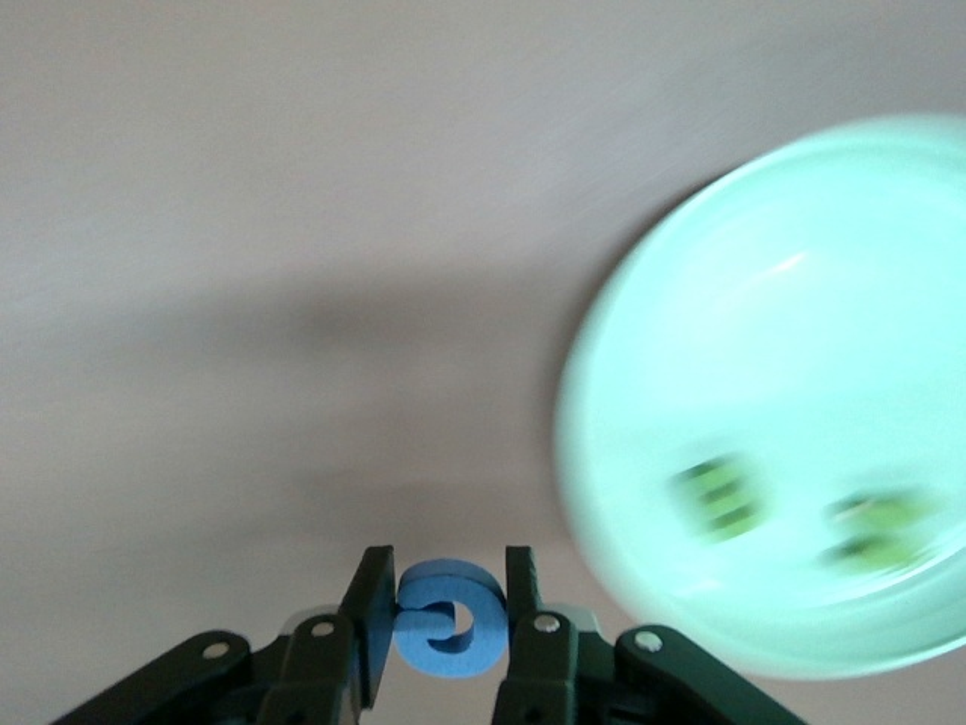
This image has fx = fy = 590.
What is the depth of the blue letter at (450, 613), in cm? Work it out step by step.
Physical span ≈ 3.2 cm
Opposite edges: (450, 559), (450, 677)
Span in the image = 677 - 559 = 118 px
Distance = focal length × physical span / span in the image = 590 × 3.2 / 118 = 16.0 cm
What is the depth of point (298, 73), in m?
0.205
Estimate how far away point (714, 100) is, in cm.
20.4
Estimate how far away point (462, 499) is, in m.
0.238
